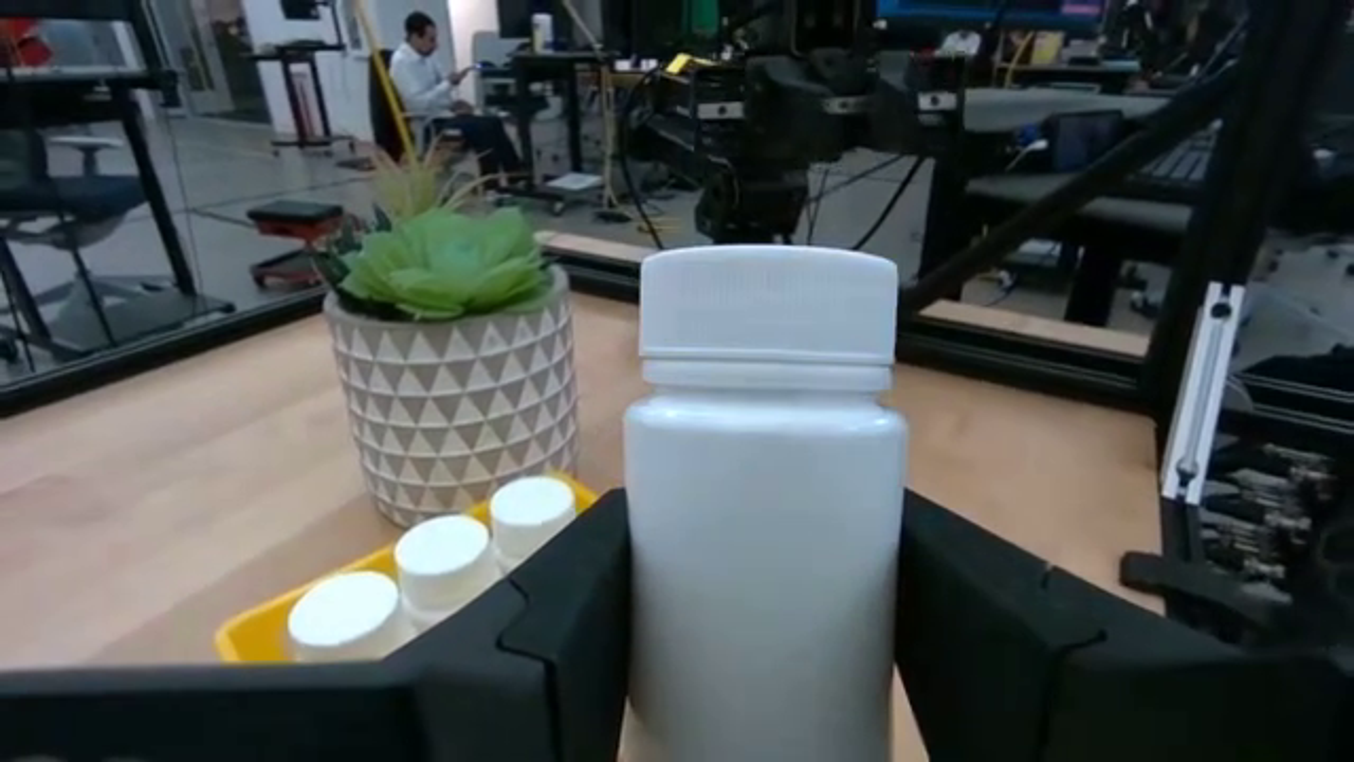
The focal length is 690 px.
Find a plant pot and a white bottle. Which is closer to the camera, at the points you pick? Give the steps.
Plant pot: pixel (458, 388), depth ≈ 34.2 cm
White bottle: pixel (764, 437), depth ≈ 7.9 cm
Depths: 7.9 < 34.2
Answer: white bottle
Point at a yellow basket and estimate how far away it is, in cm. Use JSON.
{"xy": [250, 636], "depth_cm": 24.7}
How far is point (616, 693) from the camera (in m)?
0.09
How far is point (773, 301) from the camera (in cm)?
8.1
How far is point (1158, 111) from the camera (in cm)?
44.3
